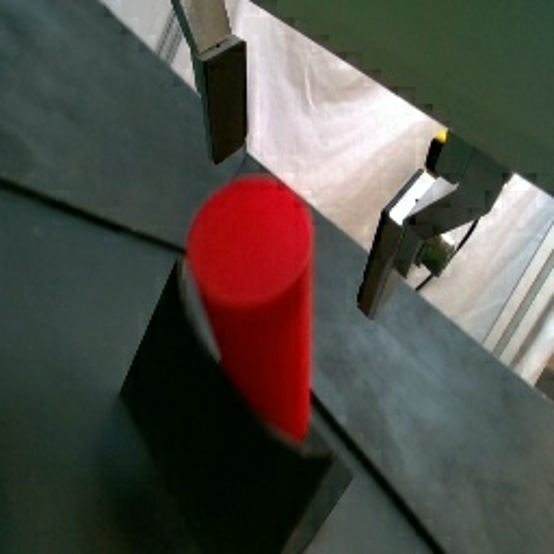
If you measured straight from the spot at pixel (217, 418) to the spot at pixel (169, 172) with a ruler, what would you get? 14.3 inches
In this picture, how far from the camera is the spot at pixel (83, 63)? 14.9 inches
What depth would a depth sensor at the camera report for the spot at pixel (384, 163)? 24.0 inches
